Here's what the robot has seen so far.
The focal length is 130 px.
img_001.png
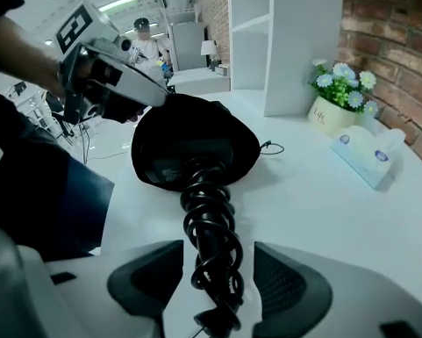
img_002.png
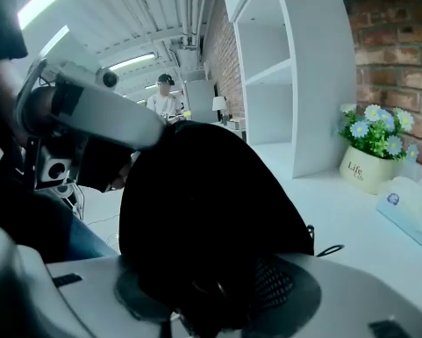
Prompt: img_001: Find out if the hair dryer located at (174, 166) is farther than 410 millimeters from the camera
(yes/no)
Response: no

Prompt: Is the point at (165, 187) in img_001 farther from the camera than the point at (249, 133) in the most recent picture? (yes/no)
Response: no

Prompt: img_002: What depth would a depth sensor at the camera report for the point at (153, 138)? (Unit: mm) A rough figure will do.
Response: 76 millimeters

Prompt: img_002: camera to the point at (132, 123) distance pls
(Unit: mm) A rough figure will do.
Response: 68 millimeters

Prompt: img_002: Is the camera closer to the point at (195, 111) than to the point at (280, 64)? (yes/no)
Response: no

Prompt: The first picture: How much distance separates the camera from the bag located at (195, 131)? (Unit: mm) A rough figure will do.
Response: 160 millimeters

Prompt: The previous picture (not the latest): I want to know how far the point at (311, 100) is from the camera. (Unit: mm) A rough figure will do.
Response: 318 millimeters

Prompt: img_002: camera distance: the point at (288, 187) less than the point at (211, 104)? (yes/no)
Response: yes

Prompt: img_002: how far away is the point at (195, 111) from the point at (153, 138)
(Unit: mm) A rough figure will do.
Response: 2381 millimeters

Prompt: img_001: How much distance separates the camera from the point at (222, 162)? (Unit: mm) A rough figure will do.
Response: 168 millimeters

